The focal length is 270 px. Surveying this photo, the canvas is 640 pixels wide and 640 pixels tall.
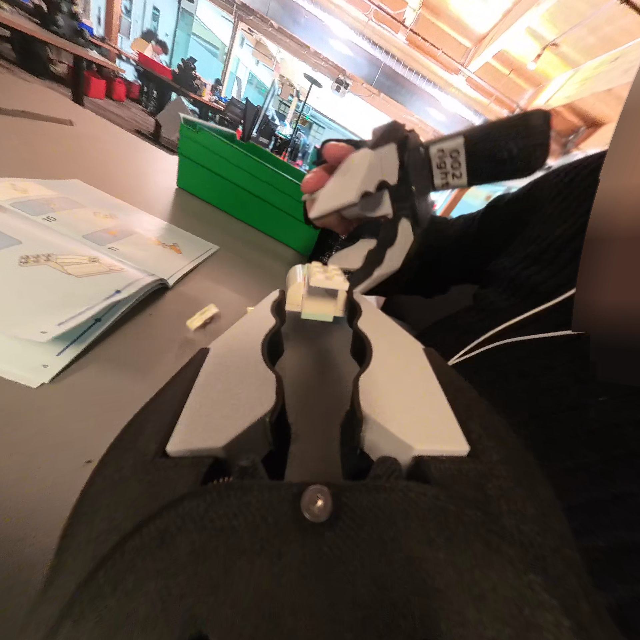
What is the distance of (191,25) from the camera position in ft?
16.174

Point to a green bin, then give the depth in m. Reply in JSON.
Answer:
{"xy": [242, 187], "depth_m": 0.431}

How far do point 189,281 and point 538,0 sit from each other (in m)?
4.636

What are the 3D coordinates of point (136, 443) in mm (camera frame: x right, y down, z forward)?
(-44, 29, 64)

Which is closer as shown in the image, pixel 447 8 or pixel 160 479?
pixel 160 479

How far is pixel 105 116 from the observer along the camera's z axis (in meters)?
3.454

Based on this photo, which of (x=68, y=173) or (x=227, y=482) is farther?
(x=68, y=173)

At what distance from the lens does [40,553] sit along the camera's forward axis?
0.315ft

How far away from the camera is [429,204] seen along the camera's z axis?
24.8 centimetres

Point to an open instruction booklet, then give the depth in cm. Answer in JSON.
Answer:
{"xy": [86, 263], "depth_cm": 18.2}

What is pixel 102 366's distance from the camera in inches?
6.24

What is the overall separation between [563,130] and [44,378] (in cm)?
702.0

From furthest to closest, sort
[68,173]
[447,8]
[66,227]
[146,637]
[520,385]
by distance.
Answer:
[447,8] → [68,173] → [66,227] → [520,385] → [146,637]

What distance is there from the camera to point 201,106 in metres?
3.921

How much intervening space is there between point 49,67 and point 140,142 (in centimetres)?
517.0

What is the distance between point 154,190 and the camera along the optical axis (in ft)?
1.305

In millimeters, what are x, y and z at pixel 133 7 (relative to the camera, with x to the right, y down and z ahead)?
(-3175, -5335, 4579)

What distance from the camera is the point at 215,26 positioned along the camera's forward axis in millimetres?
4992

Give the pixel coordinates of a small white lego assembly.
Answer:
(318, 292)

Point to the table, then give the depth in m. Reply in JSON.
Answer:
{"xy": [104, 433], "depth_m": 0.133}

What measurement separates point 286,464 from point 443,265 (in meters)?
0.356
